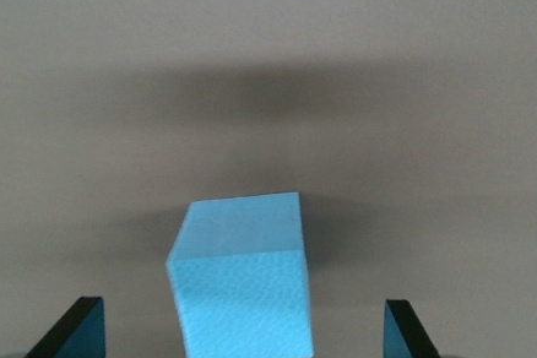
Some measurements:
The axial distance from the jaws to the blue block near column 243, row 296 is 3.4 cm.
